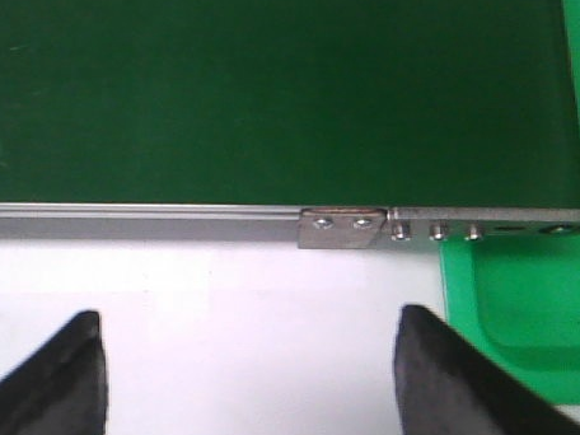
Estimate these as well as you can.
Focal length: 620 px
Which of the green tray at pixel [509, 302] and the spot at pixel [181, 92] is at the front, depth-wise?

The spot at pixel [181, 92].

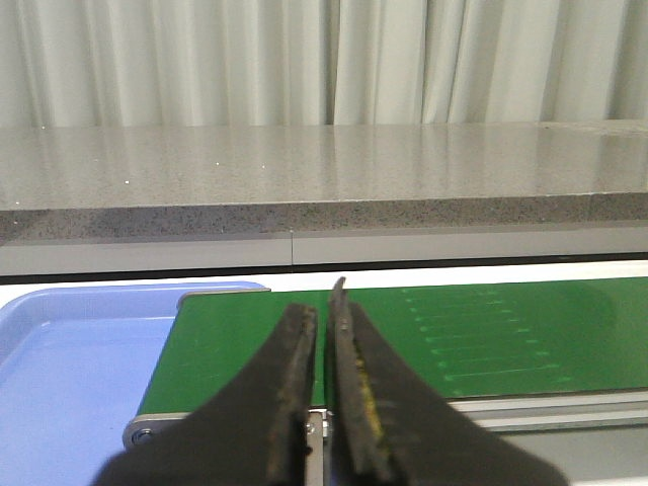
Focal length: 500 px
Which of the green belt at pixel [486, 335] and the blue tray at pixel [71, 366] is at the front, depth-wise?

The green belt.

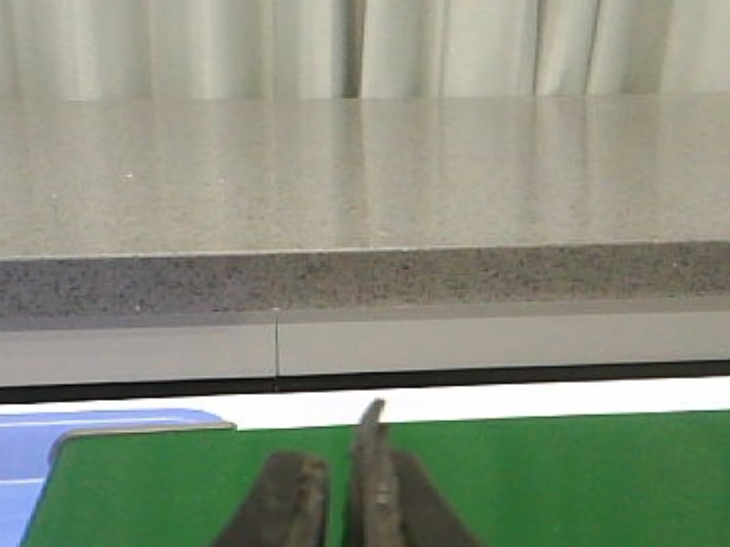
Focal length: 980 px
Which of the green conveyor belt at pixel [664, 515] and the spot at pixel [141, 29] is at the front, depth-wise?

The green conveyor belt at pixel [664, 515].

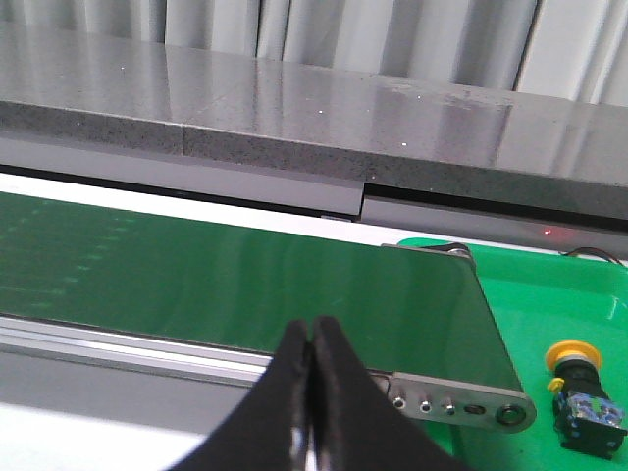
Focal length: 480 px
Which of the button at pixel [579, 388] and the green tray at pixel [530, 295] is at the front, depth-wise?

The button.

